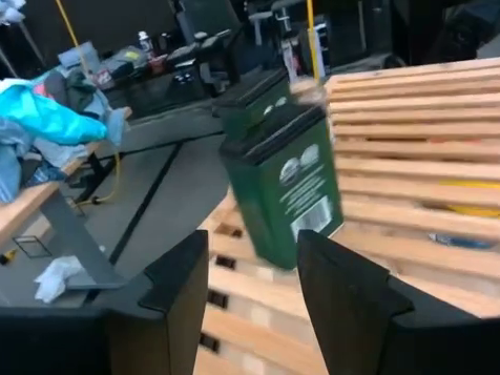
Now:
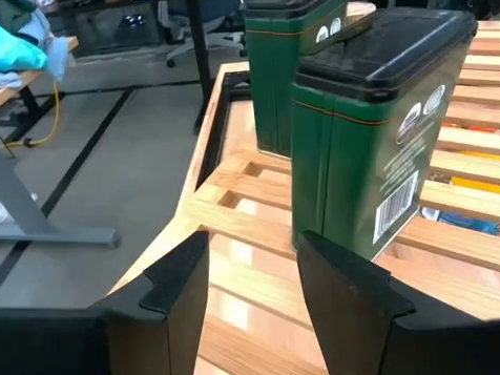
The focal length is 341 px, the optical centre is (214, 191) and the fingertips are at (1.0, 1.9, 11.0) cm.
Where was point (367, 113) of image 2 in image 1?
[252, 171]
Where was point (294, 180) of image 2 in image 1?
[243, 213]
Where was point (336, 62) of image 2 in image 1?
[237, 145]
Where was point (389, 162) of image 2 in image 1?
[284, 195]
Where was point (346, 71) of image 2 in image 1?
[240, 150]
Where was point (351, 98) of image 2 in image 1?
[242, 164]
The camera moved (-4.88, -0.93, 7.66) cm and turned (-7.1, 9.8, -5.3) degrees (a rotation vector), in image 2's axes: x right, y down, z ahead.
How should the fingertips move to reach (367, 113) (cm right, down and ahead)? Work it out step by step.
Same point in image 1: (252, 171)
Lens distortion: small
With the camera's turn undone = (252, 171) rotated by (7.1, -9.8, 5.3) degrees = (197, 129)
Disparity in x = 197 - 367 = -170 px
Pixels from centre = 197 - 214 = -17 px
Depth = (focal length * move right - pixels from centre * move ahead) / disparity = (341 * (-4.88) - (-17) * 7.66) / (-170) = (-1664.08 - (-130.22)) / (-170) = -1533.86 / (-170) = 9.0 cm
Right of the camera = (x - centre x) * depth / focal length = (367 - 214) * 9.0 / 341 = 4.0 cm
Down from the camera = (y - centre y) * depth / focal length = (113 - 191) * 9.0 / 341 = -2.1 cm
Offset = (right, down, depth) - fingertips = (4.0, -2.1, 9.0) - (1.0, 1.9, 11.0) = (3.0, -4.0, -2.0) cm
Between the fingers? no
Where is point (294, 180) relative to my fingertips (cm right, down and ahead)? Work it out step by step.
Same point in image 1: (243, 213)
Lens distortion: small
With the camera's turn undone = (243, 213) rotated by (7.1, -9.8, 5.3) degrees = (184, 171)
Disparity in x = 184 - 294 = -110 px
Pixels from centre = 184 - 214 = -30 px
Depth = (focal length * move right - pixels from centre * move ahead) / disparity = (341 * (-4.88) - (-30) * 7.66) / (-110) = (-1664.08 - (-229.8)) / (-110) = -1434.28 / (-110) = 13.0 cm
Right of the camera = (x - centre x) * depth / focal length = (294 - 214) * 13.0 / 341 = 3.0 cm
Down from the camera = (y - centre y) * depth / focal length = (180 - 191) * 13.0 / 341 = -0.4 cm
Offset = (right, down, depth) - fingertips = (3.0, -0.4, 13.0) - (1.0, 1.9, 11.0) = (2.0, -2.3, 2.0) cm
Between the fingers? no
